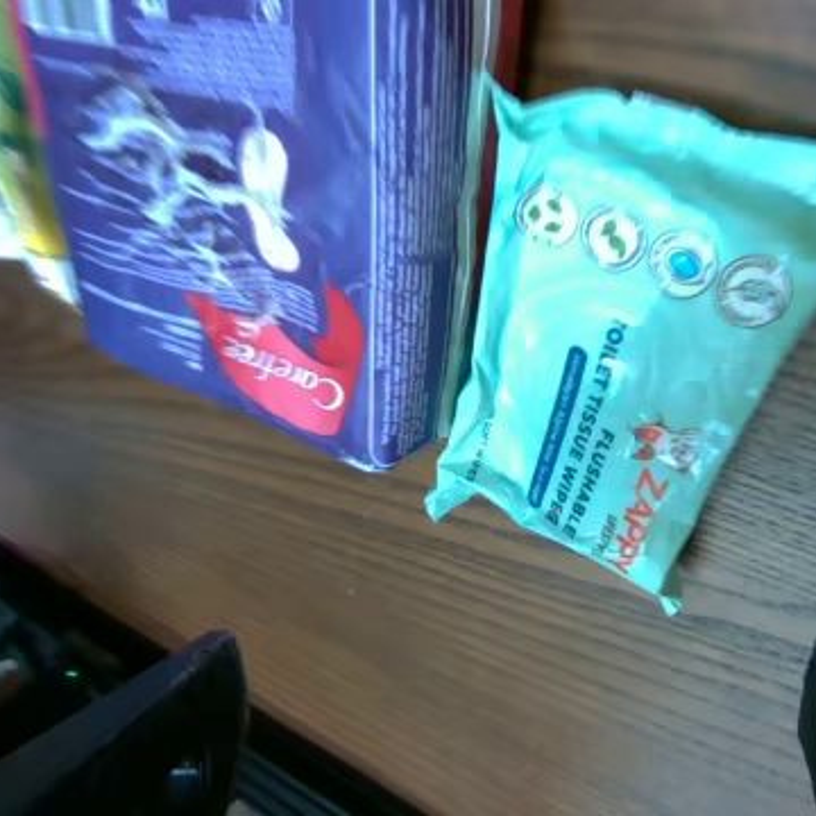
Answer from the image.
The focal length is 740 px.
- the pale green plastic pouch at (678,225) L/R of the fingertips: right
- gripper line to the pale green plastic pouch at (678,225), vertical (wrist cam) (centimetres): 4.2 up
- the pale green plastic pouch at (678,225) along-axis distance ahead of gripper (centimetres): 8.0
